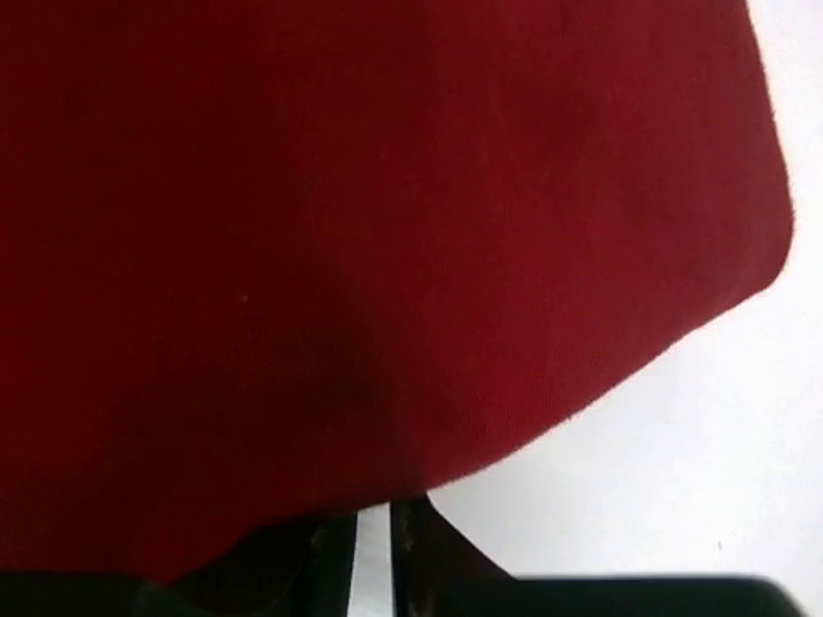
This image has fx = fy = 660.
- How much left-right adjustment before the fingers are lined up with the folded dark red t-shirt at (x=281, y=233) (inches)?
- Left by 0.5 inches.
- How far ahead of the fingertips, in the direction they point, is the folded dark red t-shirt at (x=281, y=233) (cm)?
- 0.8 centimetres.
